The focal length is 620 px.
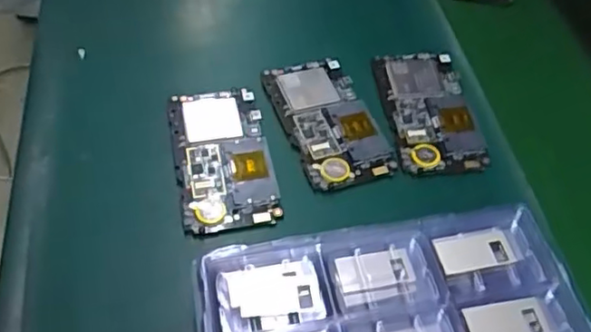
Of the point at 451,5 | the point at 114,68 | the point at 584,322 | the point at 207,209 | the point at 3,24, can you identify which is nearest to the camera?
the point at 584,322

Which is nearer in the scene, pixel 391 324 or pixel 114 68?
pixel 391 324

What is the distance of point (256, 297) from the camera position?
34.6 cm

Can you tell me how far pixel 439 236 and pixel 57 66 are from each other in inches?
13.14

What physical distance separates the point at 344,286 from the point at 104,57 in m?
0.30

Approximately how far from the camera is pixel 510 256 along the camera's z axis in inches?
14.36

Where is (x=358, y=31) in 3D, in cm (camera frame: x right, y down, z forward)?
(5.6, -12.0, 55.6)

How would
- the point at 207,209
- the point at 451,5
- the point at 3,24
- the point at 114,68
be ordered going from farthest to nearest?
the point at 3,24
the point at 451,5
the point at 114,68
the point at 207,209

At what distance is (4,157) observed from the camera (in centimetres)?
135.1

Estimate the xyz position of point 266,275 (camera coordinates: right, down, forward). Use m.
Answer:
(-0.016, 0.062, 0.356)

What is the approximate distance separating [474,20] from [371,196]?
26.8 cm

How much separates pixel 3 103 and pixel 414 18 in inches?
49.27

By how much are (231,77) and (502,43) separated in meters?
0.28

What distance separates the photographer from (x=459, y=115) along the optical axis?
48.5cm

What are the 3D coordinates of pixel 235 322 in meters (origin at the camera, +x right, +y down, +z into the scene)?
(-0.033, 0.085, 0.338)

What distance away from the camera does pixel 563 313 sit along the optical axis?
342mm

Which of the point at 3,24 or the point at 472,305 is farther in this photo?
the point at 3,24

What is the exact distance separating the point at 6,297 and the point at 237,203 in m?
0.15

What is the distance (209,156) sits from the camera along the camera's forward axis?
44.7 centimetres

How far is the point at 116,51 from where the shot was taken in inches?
20.69

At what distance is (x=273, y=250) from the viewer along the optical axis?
1.166 feet

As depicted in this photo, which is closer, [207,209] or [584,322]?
[584,322]

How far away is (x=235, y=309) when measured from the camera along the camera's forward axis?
1.120 ft
